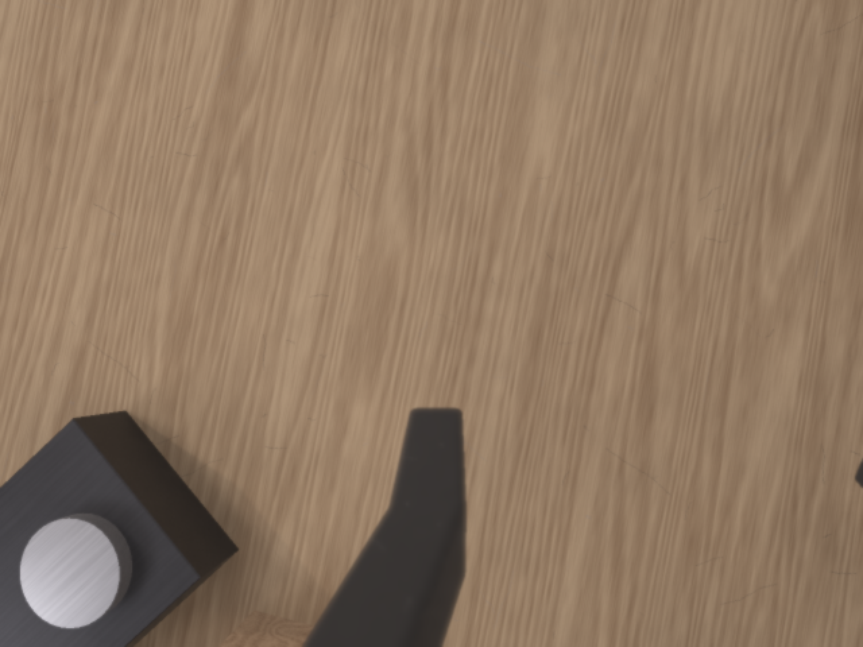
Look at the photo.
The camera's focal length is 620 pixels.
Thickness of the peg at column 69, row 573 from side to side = 1.6 in
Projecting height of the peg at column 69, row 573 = 0.3 in
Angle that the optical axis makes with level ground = 83 deg
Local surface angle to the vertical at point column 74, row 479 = 90 deg
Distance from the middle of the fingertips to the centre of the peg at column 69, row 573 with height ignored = 7.8 in
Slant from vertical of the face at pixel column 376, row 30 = 90 deg
